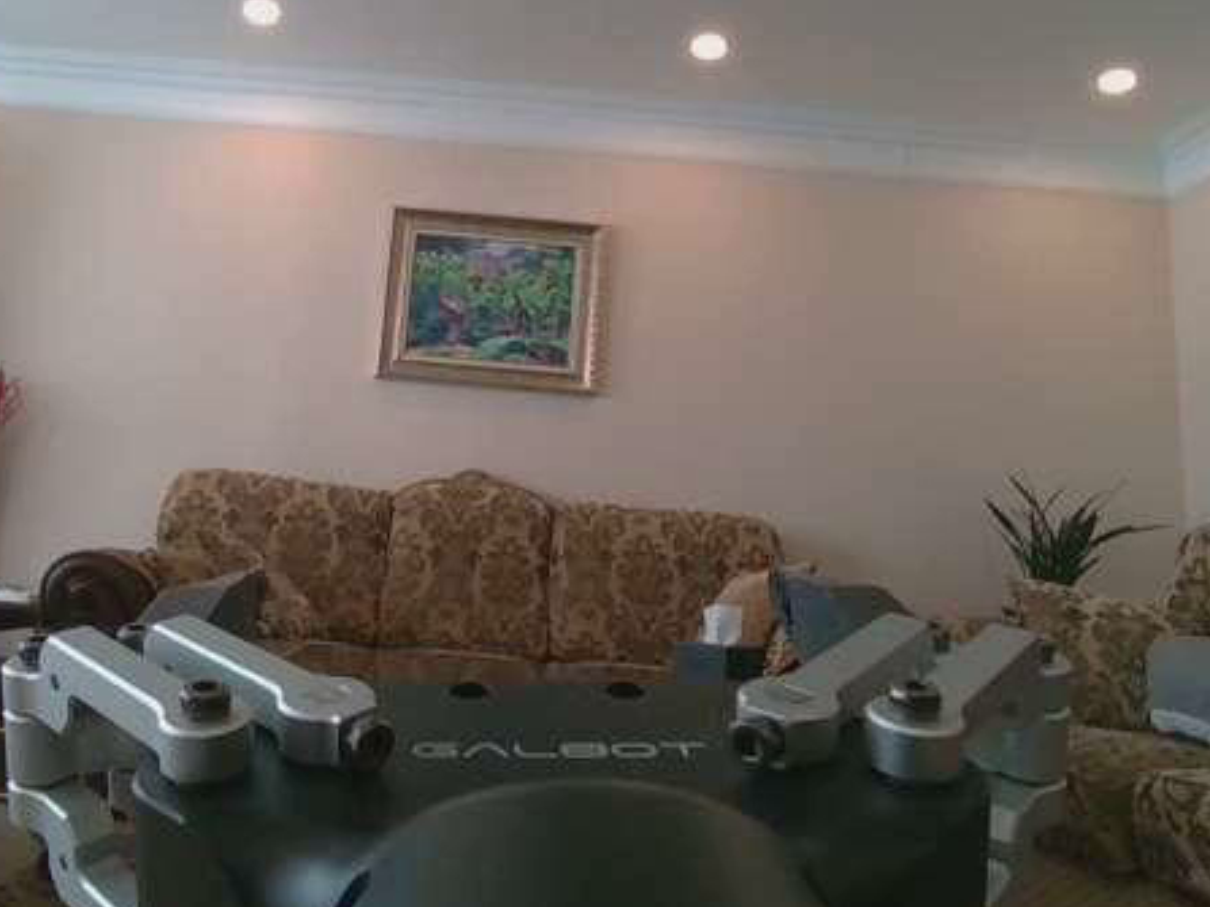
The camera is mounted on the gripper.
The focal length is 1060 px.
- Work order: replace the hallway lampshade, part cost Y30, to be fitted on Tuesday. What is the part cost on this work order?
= Y30
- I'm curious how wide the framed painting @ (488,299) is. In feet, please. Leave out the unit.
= 2.6
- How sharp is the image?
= The image is rather soft and slightly blurry, with little fine detail.
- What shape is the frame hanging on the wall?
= Rectangular
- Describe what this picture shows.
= A dark gripper with silver linkages is in front of a living room with a floral-patterned sofa, a framed painting on the wall and a green plant to the right.
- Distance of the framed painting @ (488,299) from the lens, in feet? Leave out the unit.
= 12.8
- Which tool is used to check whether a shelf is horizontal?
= A spirit level
